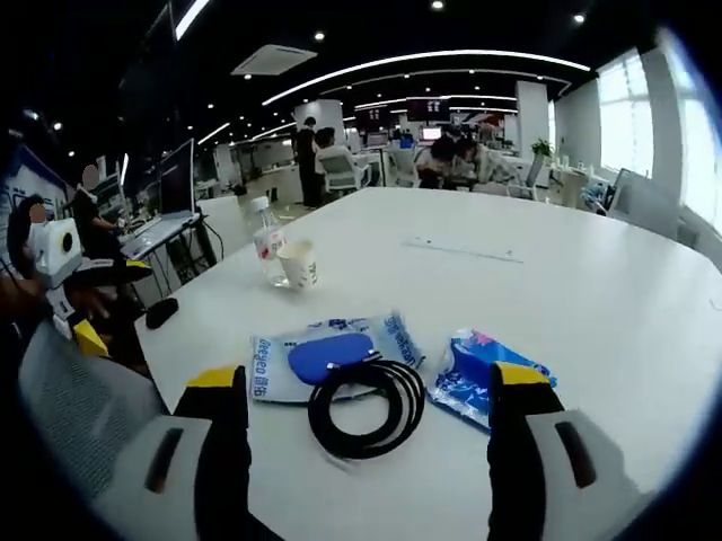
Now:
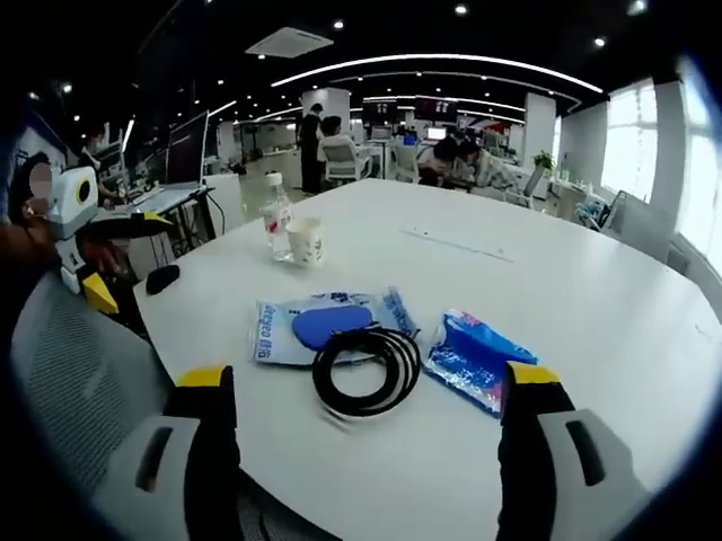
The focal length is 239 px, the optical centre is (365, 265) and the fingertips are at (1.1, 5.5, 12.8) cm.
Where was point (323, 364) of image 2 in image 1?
[319, 402]
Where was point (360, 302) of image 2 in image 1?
[360, 328]
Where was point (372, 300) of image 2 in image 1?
[373, 325]
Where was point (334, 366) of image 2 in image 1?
[332, 403]
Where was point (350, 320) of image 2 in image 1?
[349, 350]
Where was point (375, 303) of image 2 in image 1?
[375, 329]
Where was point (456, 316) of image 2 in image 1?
[464, 337]
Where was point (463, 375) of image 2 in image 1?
[474, 403]
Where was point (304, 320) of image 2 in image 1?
[299, 354]
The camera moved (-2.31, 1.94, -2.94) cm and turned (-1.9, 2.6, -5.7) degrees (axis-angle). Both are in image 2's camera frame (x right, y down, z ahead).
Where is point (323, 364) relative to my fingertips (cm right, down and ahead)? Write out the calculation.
Same point in image 1: (319, 402)
Lens distortion: too large to triangulate
Depth by eye: about 24.8 cm
Right of the camera: about -4.8 cm
Down from the camera: about 11.1 cm
Offset = (right, down, depth) - fingertips = (-4.8, 11.1, 24.8) - (1.1, 5.5, 12.8) = (-5.9, 5.6, 12.0) cm
If I closed now, would that point be between the fingertips? no
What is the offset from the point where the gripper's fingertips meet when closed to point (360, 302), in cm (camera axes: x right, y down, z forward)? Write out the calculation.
Same point in image 1: (360, 328)
Lens distortion: small
Without the rotation = (360, 328) rotated by (1.9, -2.6, 5.7) degrees = (343, 318)
Parallax in x = 343 - 360 = -17 px
Pixels from centre = 343 - 365 = -22 px
Depth = (focal length * move right - pixels from centre * move ahead) / parallax = (239 * (-2.31) - (-22) * (-2.94)) / (-17) = (-552.09 - 64.68) / (-17) = -616.77 / (-17) = 36.3 cm
Right of the camera = (x - centre x) * depth / focal length = (360 - 365) * 36.3 / 239 = -0.8 cm
Down from the camera = (y - centre y) * depth / focal length = (302 - 265) * 36.3 / 239 = 5.6 cm
Offset = (right, down, depth) - fingertips = (-0.8, 5.6, 36.3) - (1.1, 5.5, 12.8) = (-1.9, 0.1, 23.5) cm
If I closed now, would that point be between the fingertips? no
